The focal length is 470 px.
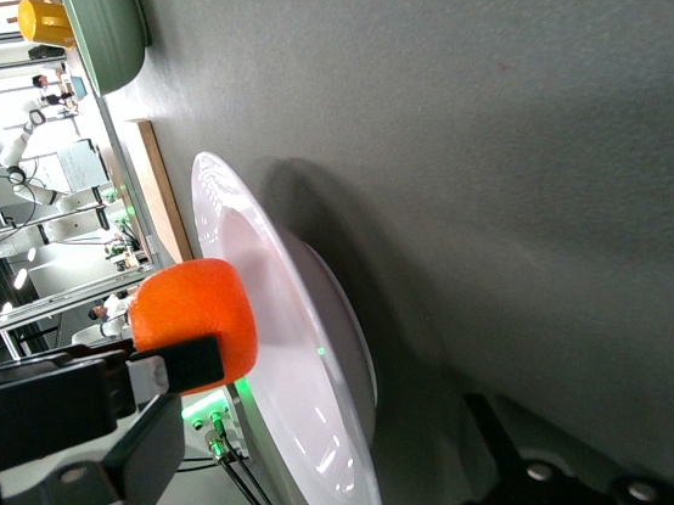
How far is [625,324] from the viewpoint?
0.095m

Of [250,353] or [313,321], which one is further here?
[250,353]

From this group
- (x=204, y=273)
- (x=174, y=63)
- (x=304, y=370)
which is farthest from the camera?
(x=174, y=63)

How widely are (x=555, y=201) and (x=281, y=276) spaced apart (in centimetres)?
19.9

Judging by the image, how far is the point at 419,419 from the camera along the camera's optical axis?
0.195m

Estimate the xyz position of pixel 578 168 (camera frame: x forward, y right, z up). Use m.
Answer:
(0.092, 0.048, 0.017)

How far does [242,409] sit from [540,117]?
0.782 m

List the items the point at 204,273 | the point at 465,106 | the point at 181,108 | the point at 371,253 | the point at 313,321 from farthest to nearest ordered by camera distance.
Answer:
the point at 181,108 > the point at 204,273 > the point at 371,253 > the point at 313,321 > the point at 465,106

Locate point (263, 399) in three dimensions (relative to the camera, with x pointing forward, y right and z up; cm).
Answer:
(32.9, -5.1, -10.2)

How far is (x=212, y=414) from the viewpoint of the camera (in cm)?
80.0

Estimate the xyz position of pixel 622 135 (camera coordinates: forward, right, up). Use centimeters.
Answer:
(8.2, 5.1, 2.1)

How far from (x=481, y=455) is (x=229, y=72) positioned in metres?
0.230

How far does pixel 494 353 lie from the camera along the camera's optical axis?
136 millimetres

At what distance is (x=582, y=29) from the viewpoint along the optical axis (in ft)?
0.270

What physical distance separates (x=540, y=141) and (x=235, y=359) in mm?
172

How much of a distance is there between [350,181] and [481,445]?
10.1 centimetres

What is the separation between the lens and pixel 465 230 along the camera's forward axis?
12.9 cm

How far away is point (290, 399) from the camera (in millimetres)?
306

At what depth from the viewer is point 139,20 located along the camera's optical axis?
1.389ft

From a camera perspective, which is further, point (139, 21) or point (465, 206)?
point (139, 21)

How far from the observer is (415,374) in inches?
7.24

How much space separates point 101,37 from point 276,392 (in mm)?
330
